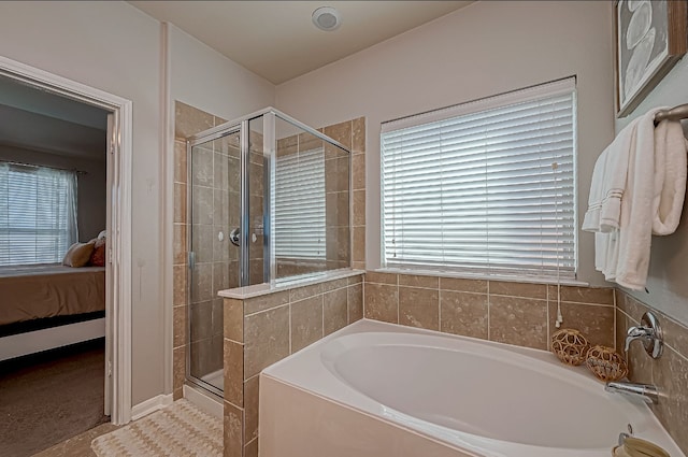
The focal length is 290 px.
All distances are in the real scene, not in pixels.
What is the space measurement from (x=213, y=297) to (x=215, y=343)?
32 cm

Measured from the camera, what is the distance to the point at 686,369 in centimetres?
81

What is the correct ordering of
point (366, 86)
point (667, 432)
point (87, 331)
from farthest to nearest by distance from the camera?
1. point (87, 331)
2. point (366, 86)
3. point (667, 432)

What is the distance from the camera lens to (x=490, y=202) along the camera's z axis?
67.4 inches

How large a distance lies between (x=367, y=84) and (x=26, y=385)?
345 cm

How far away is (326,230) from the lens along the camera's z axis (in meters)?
2.12

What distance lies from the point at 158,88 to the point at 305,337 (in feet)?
6.26

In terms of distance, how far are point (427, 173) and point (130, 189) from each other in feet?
6.25

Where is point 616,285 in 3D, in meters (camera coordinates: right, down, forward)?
(1.32, 0.28, 1.39)

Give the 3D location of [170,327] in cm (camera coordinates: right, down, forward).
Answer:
(-118, 67, 195)

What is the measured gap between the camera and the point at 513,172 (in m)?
1.65

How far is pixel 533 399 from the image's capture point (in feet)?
4.47

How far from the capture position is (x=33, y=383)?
221cm

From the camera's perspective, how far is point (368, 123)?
2182 millimetres

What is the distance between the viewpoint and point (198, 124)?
2.13 meters

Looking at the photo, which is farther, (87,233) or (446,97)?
(87,233)

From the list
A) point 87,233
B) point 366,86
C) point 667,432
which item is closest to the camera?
point 667,432

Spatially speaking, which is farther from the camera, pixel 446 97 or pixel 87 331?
pixel 87 331

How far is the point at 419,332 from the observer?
6.12 feet

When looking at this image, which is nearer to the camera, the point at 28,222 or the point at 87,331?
the point at 87,331

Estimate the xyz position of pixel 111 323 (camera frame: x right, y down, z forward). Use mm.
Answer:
(-1424, 579, 1758)

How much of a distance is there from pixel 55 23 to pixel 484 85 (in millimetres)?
2385

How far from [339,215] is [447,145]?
0.90 meters
